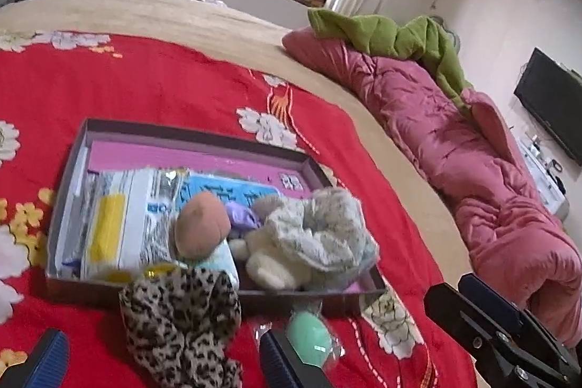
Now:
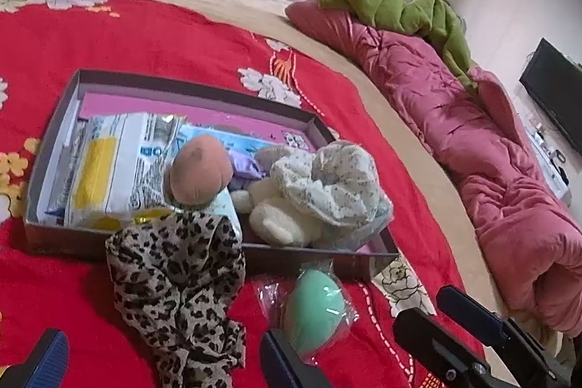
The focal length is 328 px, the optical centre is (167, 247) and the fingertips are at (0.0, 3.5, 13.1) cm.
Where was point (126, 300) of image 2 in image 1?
[138, 344]
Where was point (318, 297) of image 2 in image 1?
[308, 336]
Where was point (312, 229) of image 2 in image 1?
[302, 275]
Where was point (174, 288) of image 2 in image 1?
[179, 333]
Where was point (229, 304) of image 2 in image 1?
[228, 344]
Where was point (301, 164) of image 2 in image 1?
[293, 215]
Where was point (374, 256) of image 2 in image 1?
[363, 294]
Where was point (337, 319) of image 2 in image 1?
[325, 355]
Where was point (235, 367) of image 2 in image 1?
out of view
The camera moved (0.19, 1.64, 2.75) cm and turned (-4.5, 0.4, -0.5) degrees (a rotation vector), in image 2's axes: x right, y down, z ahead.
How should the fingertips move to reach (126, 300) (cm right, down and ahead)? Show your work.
Match in image 1: (138, 344)
Lens distortion: too large to triangulate
Depth by eye ≈ 17.7 cm
Right of the camera = (x - centre x) * depth / focal length = (126 - 167) * 17.7 / 328 = -2.2 cm
Down from the camera = (y - centre y) * depth / focal length = (300 - 247) * 17.7 / 328 = 2.9 cm
From the fingertips = (right, down, depth) - fingertips = (-2.2, 2.9, 17.7) - (0.0, 3.5, 13.1) = (-2.2, -0.6, 4.6) cm
Is that point where the fingertips would close? no
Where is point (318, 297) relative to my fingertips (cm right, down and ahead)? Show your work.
Match in image 1: (308, 336)
Lens distortion: large, but it has little effect on this depth
Corrected for the turn = (308, 336) rotated by (4.5, -0.4, 0.5) degrees = (302, 310)
Shift in x = 302 - 318 = -16 px
Pixels from centre = 302 - 167 = 135 px
Depth = (focal length * move right - pixels from centre * move ahead) / shift = (328 * 0.19 - 135 * 2.75) / (-16) = (62.32 - 371.25) / (-16) = -308.93 / (-16) = 19.3 cm
Right of the camera ≈ 9.8 cm
Down from the camera ≈ 3.2 cm
From the fingertips = (right, down, depth) - fingertips = (9.8, 3.2, 19.3) - (0.0, 3.5, 13.1) = (9.8, -0.3, 6.2) cm
Is that point where the fingertips would close? no
